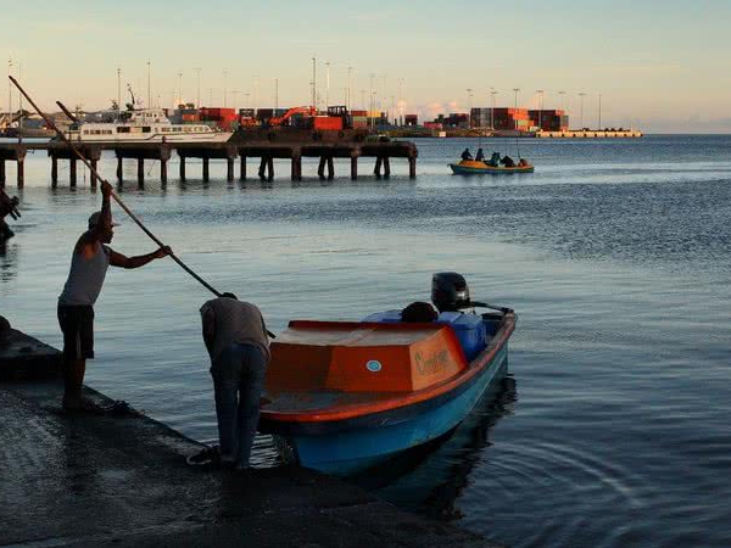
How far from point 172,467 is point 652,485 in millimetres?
5423

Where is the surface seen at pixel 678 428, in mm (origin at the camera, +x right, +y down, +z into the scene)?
(3734, 1843, 15566)

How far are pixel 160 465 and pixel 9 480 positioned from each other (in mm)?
1155

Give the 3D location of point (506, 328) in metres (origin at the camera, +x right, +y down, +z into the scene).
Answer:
(1.92, 0.74, 17.72)

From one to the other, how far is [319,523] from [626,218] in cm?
5364

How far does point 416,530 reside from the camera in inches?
330

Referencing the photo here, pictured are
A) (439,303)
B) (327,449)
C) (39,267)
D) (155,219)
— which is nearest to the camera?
(327,449)

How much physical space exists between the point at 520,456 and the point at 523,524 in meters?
2.71

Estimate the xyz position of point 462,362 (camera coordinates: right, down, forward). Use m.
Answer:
(1.06, 0.97, 14.21)

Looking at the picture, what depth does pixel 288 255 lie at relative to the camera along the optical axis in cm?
3957

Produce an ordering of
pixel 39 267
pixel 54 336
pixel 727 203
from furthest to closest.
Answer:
pixel 727 203 → pixel 39 267 → pixel 54 336

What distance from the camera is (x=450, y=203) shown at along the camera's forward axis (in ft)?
235

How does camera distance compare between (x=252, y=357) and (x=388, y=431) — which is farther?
(x=388, y=431)

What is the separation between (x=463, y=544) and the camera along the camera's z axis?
8.11 metres

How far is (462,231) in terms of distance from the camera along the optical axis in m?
49.9

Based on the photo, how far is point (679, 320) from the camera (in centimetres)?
2505

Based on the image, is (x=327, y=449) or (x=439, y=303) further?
(x=439, y=303)

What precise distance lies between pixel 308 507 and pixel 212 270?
26353mm

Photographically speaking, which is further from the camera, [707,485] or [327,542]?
[707,485]

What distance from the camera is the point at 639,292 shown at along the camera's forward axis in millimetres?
30027

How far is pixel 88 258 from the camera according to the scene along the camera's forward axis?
1110cm

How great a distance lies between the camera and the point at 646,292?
98.6 feet

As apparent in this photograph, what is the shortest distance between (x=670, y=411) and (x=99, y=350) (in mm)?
9327
